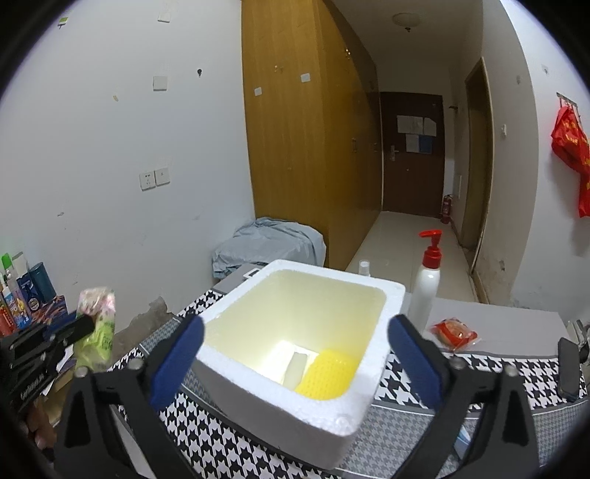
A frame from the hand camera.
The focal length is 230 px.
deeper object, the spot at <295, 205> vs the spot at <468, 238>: spot at <468, 238>
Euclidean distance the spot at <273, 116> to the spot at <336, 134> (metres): 0.4
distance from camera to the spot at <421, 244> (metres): 2.4
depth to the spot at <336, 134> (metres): 1.4
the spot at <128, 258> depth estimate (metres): 0.9
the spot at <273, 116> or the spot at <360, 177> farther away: spot at <360, 177>
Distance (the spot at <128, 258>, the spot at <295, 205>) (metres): 1.1
